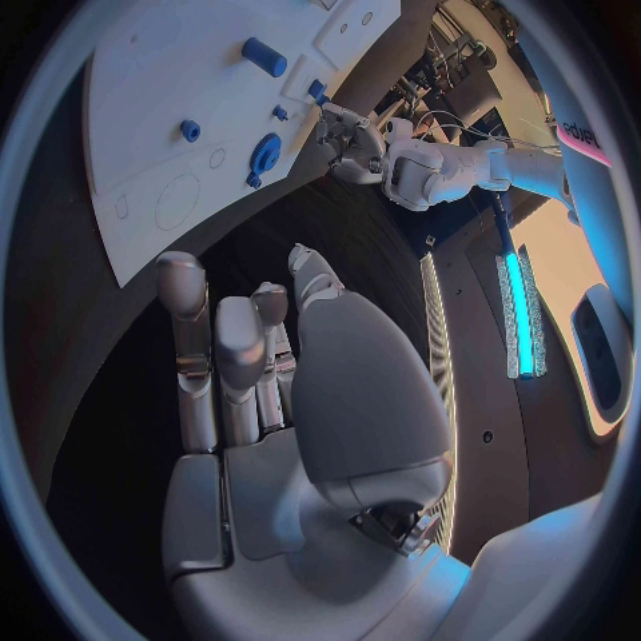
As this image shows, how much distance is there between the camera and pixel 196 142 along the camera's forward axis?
0.356 ft

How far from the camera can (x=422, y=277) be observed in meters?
2.248

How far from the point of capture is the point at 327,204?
1.349 meters

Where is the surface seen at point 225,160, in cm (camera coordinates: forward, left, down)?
(17.4, 11.4, -16.1)

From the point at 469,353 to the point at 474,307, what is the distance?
1.419 feet

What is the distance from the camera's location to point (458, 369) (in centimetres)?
124.9

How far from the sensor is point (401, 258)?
1.953m

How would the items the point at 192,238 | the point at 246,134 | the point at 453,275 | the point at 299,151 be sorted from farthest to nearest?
the point at 453,275, the point at 299,151, the point at 192,238, the point at 246,134

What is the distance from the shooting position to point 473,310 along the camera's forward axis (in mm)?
1381

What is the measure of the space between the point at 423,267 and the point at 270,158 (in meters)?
2.676

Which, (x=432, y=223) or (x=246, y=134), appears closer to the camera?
(x=246, y=134)

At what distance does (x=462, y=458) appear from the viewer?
2.850ft

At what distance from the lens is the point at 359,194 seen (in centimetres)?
187.1

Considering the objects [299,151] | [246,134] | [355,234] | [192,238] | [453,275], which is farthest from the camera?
[453,275]

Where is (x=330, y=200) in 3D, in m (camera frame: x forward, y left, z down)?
(1.401, -0.125, -0.819)

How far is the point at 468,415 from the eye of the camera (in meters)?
0.994

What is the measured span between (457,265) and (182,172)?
2.633 meters

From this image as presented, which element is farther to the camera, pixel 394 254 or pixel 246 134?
pixel 394 254

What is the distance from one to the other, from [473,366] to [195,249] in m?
1.814

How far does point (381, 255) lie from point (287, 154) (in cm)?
154.0

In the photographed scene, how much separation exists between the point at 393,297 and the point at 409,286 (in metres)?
0.470

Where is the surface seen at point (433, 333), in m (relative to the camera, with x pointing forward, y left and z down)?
(1.669, -1.248, 0.106)
